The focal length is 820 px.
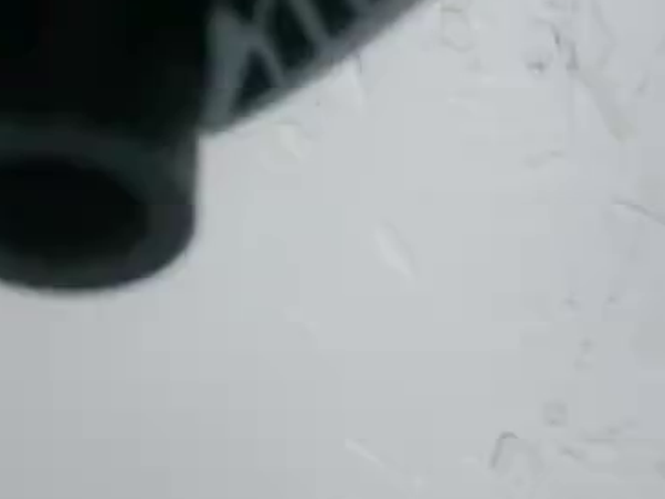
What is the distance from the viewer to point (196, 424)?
25.1cm

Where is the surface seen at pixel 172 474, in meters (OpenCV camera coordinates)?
(-0.049, 0.069, 0.248)

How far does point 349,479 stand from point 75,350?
9.5cm

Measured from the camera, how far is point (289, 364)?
0.837 feet

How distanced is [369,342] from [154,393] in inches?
2.73

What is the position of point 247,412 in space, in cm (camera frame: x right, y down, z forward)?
(-2.6, 5.0, 25.2)

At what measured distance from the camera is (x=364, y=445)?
250 millimetres

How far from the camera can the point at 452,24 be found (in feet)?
0.92

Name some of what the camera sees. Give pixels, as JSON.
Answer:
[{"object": "black sleeve", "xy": [57, 117]}]

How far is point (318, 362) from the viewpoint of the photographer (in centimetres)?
25.6

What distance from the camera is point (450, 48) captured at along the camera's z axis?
28.0cm

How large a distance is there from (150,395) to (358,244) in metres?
0.08

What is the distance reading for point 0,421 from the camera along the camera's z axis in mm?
252

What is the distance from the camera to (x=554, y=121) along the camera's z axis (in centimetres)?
27.6

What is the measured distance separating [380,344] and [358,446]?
0.03 metres
